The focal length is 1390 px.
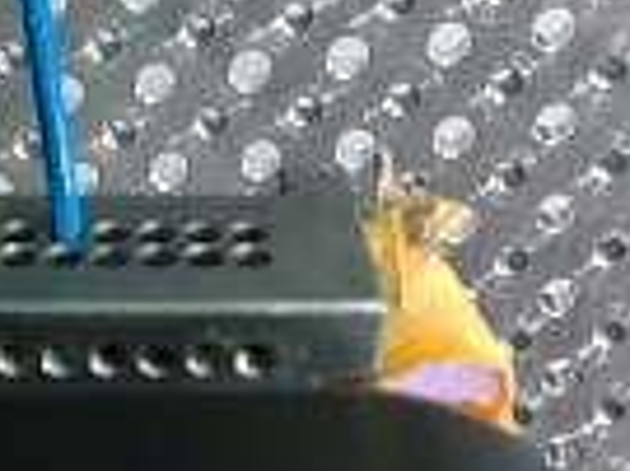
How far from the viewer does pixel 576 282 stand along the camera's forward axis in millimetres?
319

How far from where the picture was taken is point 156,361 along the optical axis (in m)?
0.113

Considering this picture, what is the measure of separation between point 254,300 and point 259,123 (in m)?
0.192

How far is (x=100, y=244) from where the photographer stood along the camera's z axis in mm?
118

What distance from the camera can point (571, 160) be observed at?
30.7cm

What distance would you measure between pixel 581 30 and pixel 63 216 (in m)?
0.195

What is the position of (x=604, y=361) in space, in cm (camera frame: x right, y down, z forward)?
(6.3, 2.8, 32.7)

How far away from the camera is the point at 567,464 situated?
0.336 meters

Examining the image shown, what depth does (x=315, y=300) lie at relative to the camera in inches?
4.46

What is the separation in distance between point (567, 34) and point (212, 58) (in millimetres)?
70

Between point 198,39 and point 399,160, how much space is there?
5.0 centimetres

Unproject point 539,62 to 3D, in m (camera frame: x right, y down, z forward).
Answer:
(0.044, -0.034, 0.298)

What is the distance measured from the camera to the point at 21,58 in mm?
298

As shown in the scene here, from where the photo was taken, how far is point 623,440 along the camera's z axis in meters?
0.336

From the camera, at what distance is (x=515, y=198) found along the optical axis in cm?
31.0

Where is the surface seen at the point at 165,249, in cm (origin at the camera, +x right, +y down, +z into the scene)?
(-1.2, 0.1, 11.8)

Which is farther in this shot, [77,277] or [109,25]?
[109,25]

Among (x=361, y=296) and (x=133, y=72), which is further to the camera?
(x=133, y=72)
